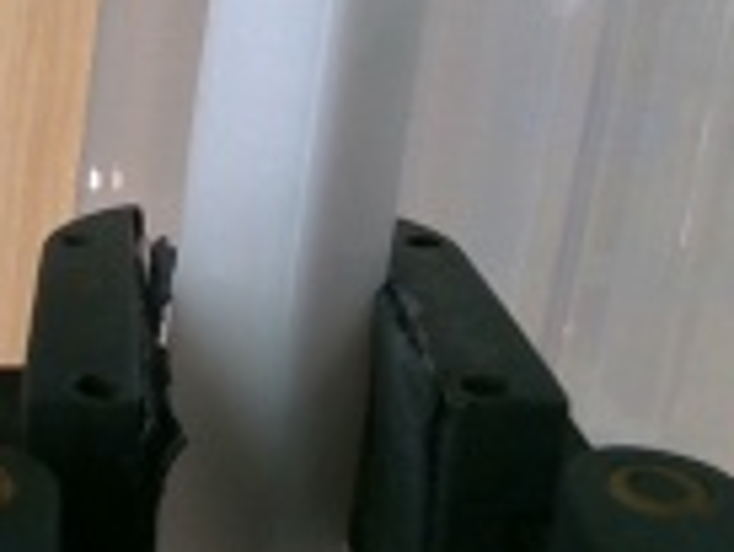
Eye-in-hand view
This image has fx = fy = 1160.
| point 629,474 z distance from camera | 8.1 cm |
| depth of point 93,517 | 8.1 cm |
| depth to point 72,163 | 42.6 cm |
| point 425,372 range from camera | 8.4 cm |
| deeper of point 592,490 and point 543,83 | Point 543,83 |
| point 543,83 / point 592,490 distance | 26.7 cm |
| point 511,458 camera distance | 8.1 cm |
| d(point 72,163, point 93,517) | 36.3 cm |
